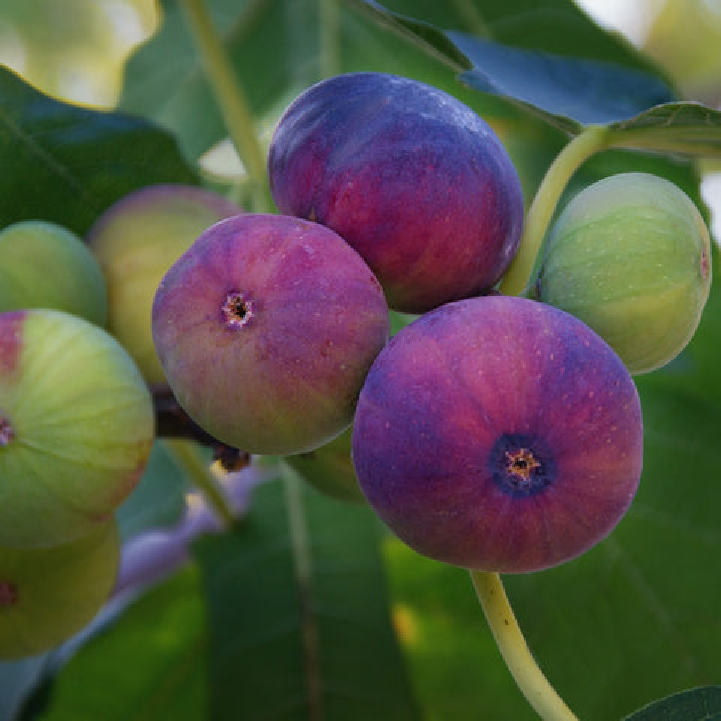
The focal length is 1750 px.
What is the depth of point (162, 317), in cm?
29.9
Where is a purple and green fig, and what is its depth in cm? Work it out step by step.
Pixel: (497, 434)
Edges: (356, 413), (642, 458)
Span in pixels = sqrt((642 - 356)**2 + (458 - 413)**2) = 290 px
Real span ~ 4.6 cm
Distance from the camera = focal length * real span / span in pixels = 1750 * 4.6 / 290 = 27.8 cm
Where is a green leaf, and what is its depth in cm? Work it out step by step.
Pixel: (561, 83)
Edges: (449, 35), (672, 98)
Span in pixels = sqrt((672 - 449)**2 + (98 - 35)**2) = 232 px
Real span ~ 5.0 cm
Distance from the camera = focal length * real span / span in pixels = 1750 * 5.0 / 232 = 37.7 cm
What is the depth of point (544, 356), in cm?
27.7
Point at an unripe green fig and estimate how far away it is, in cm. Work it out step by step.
Pixel: (631, 266)
Edges: (604, 179), (660, 367)
Span in pixels = sqrt((660 - 604)**2 + (367 - 179)**2) = 196 px
Real span ~ 3.5 cm
Distance from the camera = focal length * real span / span in pixels = 1750 * 3.5 / 196 = 31.2 cm
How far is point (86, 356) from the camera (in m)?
0.306
